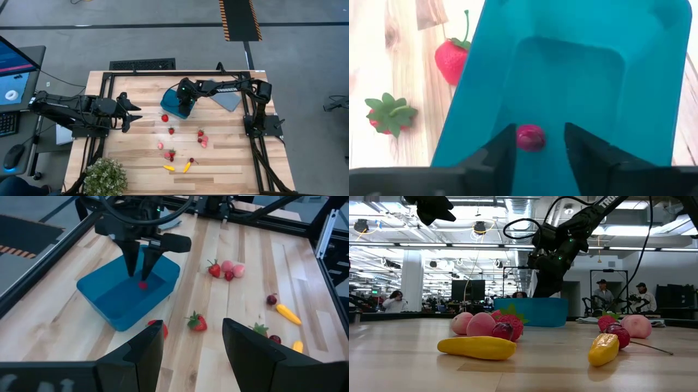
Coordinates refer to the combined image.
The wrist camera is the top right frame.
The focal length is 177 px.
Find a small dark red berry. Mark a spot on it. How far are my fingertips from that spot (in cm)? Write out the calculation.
Where the fingertips would meet: at (541, 129), depth ≈ 10.9 cm
Small dark red berry: at (530, 137), depth ≈ 14.6 cm
Forward = object depth − fingertip depth = 14.6 − 10.9 = 3.7 cm
Right of the fingertips ≈ -0.5 cm
Down from the fingertips ≈ 1.4 cm
Straight-line distance = √(forward² + right² + down²) = √(3.7² + (-0.5)² + 1.4²) = 4.0 cm
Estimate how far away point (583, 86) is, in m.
0.17
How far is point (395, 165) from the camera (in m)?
0.18
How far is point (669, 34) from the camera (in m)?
0.11
